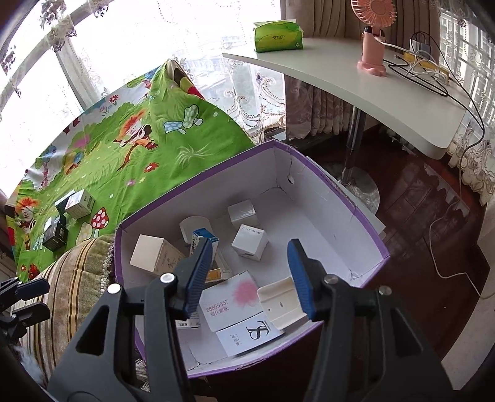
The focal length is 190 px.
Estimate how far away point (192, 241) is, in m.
0.27
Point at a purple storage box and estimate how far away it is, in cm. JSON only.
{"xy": [296, 201], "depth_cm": 34.3}
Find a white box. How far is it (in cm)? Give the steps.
Location: (250, 242)
Endpoints: (235, 236), (264, 248)
Span in the image = sqrt((264 - 235)^2 + (248 - 236)^2) = 31 px
Real span: about 4.8 cm
Depth = focal length * real span / span in the image = 190 * 4.8 / 31 = 29.4 cm
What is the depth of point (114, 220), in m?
0.27
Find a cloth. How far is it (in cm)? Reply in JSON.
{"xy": [150, 136], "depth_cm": 42.4}
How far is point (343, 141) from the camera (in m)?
1.10
